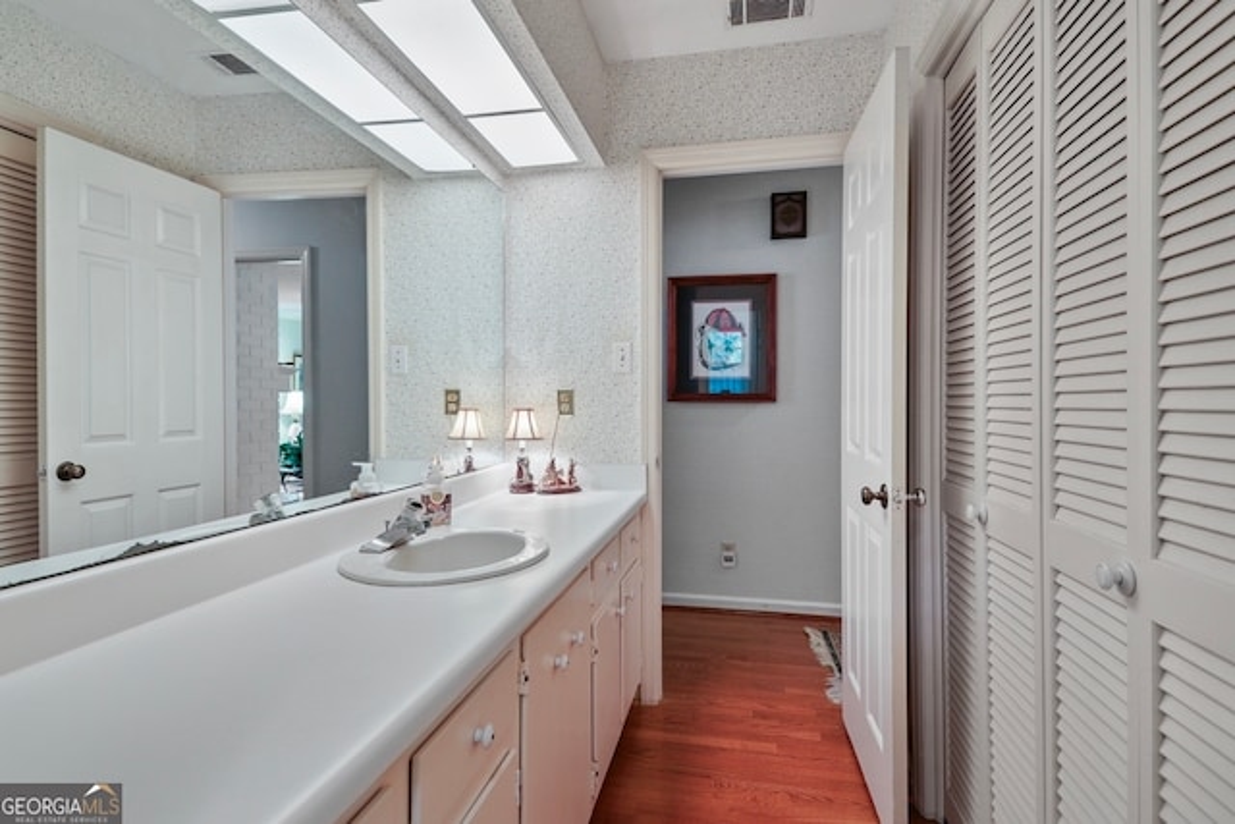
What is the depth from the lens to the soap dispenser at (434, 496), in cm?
151.8
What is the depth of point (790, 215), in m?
3.002
